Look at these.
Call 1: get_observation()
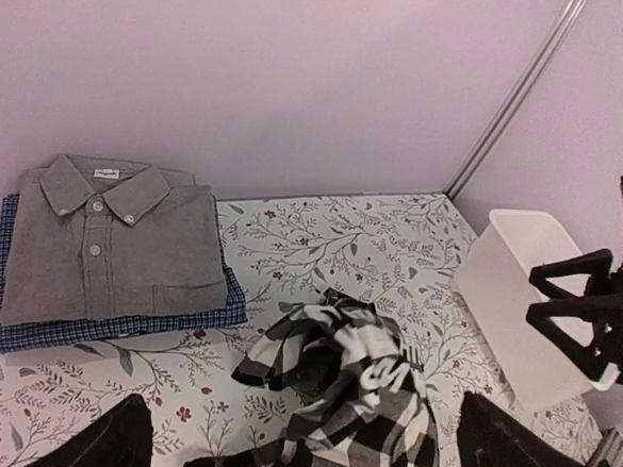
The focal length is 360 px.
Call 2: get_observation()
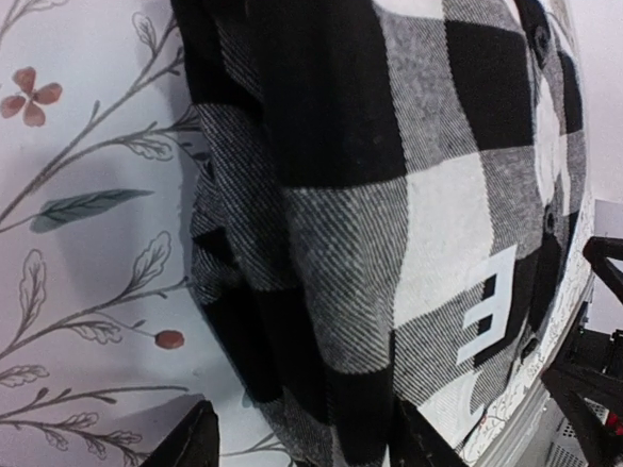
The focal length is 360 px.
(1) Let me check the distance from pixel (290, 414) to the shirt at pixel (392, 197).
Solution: 65 mm.
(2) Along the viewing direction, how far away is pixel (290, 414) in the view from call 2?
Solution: 90 mm.
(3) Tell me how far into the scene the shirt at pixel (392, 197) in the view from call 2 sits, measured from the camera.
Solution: 64 mm.
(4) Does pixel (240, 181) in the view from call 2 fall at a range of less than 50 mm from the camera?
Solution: Nope.
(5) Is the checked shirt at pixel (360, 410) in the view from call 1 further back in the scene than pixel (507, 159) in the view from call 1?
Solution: Nope.
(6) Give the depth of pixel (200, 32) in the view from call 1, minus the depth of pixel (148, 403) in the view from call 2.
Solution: 293 mm.
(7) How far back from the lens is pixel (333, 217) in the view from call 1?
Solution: 663 mm.
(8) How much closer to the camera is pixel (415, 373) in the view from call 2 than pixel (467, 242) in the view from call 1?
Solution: 682 mm.
